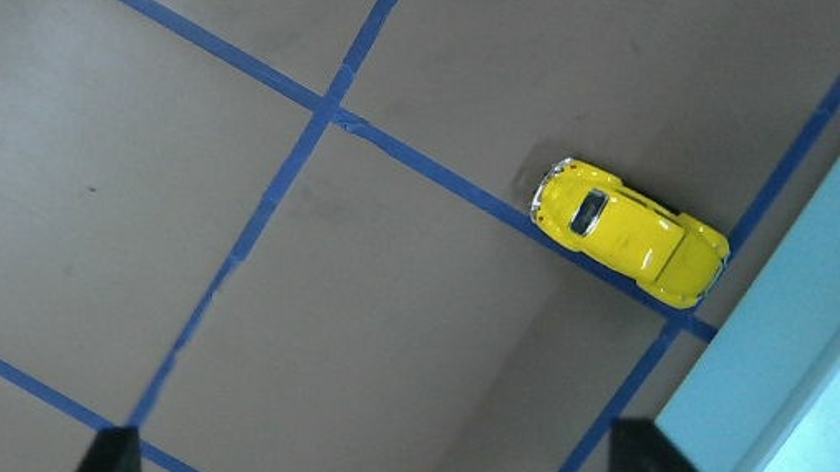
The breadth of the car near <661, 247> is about 44mm.
